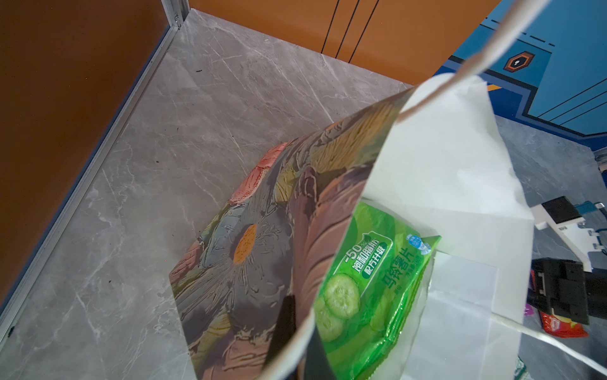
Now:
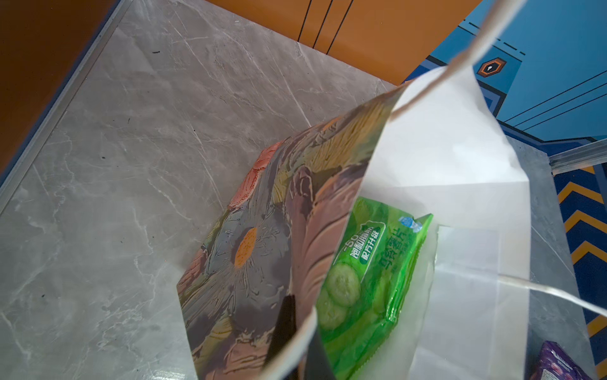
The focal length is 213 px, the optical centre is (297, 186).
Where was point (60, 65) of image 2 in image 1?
[122, 86]
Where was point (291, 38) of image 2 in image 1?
[315, 51]
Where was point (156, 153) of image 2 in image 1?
[200, 157]
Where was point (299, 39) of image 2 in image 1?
[322, 51]
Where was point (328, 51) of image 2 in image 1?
[350, 60]
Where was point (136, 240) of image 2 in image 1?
[185, 234]
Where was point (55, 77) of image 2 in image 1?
[118, 96]
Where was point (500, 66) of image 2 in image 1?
[528, 60]
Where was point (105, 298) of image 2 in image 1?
[160, 285]
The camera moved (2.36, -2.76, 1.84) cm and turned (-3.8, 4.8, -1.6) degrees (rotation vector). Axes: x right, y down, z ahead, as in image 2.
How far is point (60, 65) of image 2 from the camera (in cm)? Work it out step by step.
Match in image 1: (122, 86)
Lens distortion: small, but non-square pixels can throw off triangulation
Depth ≈ 32.5 cm
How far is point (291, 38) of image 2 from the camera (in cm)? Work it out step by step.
Match in image 1: (315, 51)
Lens distortion: small, but non-square pixels can throw off triangulation
Depth ≈ 49.0 cm
